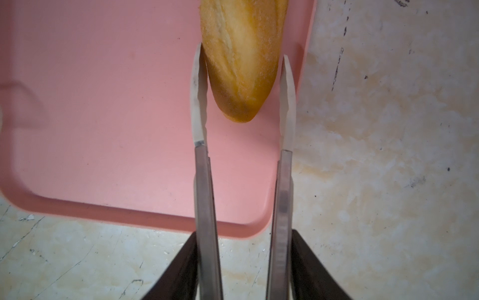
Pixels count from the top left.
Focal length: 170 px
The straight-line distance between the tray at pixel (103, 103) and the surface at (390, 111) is 30.3 cm.
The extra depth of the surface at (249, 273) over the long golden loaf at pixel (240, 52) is 10.3 cm.
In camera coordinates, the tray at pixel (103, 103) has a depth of 16.2 cm.
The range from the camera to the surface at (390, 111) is 19.0 cm.
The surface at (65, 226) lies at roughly 17.8 cm from the camera.
